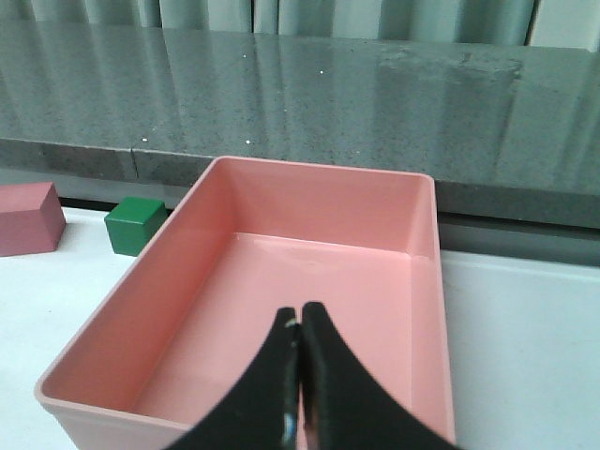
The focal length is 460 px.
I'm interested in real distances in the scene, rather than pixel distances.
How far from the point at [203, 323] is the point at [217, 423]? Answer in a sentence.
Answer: The point at [217, 423] and the point at [203, 323] are 38.8 cm apart.
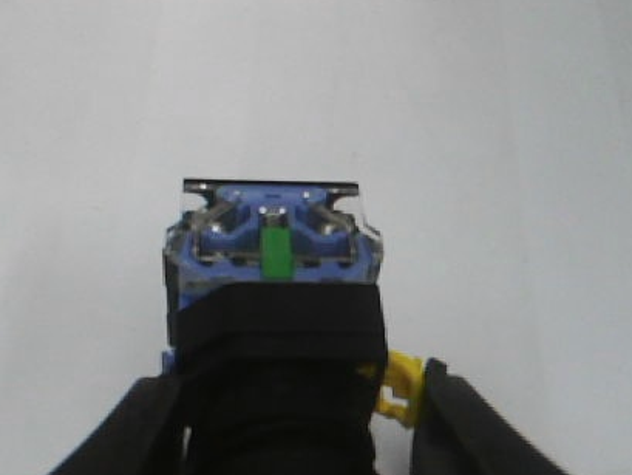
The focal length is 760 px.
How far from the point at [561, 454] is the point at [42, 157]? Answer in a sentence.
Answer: The point at [42, 157] and the point at [561, 454] are 14.5 cm apart.
